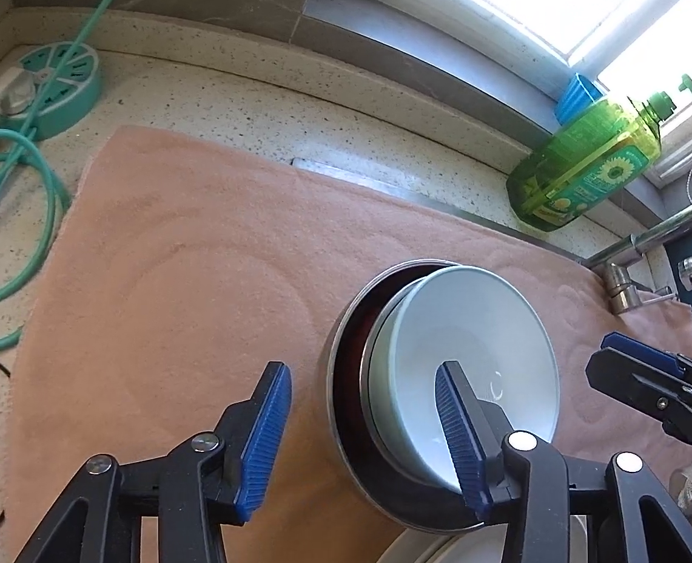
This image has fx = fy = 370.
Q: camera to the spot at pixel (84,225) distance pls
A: The camera sees the spot at pixel (84,225) at a depth of 188 mm.
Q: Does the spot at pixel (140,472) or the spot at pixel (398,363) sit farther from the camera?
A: Of the spot at pixel (140,472) and the spot at pixel (398,363), the more remote from the camera is the spot at pixel (398,363).
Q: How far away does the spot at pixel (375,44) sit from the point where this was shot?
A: Measured from the camera, the spot at pixel (375,44) is 320 mm away.
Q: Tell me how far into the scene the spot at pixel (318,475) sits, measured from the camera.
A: From the lens, the spot at pixel (318,475) is about 199 mm away.
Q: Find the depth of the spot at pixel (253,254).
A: The camera sees the spot at pixel (253,254) at a depth of 237 mm.
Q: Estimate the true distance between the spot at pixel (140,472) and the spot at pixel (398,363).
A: Going straight from the spot at pixel (140,472) to the spot at pixel (398,363) covers 110 mm.
